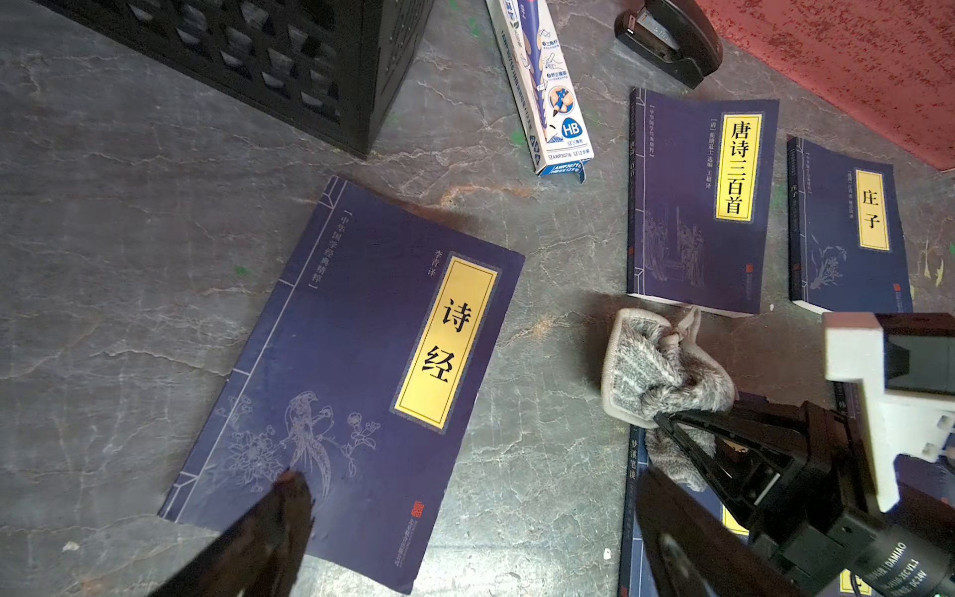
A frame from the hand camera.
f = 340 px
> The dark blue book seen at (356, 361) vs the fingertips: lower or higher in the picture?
Higher
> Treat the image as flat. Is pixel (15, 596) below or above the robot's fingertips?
Below
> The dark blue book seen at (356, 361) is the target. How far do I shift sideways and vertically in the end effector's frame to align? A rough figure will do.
67 mm left and 30 mm down
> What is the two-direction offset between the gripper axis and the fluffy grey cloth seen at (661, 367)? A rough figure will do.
132 mm right and 60 mm down
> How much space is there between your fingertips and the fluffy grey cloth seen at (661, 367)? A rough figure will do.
About 192 mm
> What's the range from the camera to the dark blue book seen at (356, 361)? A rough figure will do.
About 192 mm
